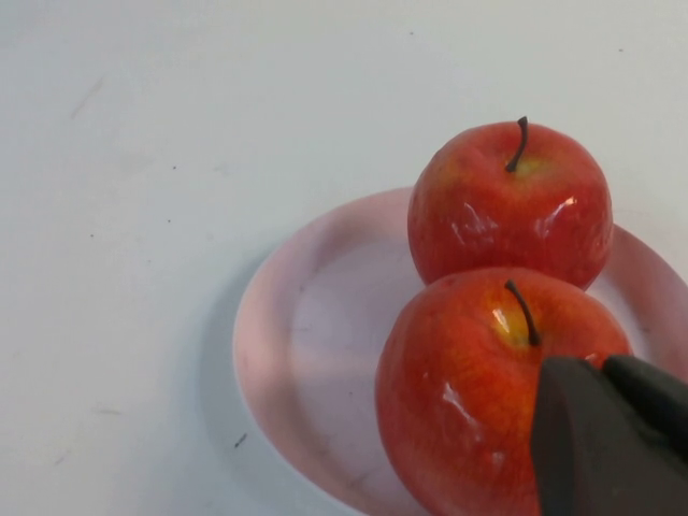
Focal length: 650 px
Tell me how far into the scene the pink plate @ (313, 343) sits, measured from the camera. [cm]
28.1

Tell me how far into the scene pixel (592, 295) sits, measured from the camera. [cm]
28.8

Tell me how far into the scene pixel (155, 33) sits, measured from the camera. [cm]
54.0

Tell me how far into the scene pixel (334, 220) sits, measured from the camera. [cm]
31.6

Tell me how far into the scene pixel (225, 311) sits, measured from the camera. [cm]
30.1

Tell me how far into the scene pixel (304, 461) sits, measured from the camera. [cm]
23.4

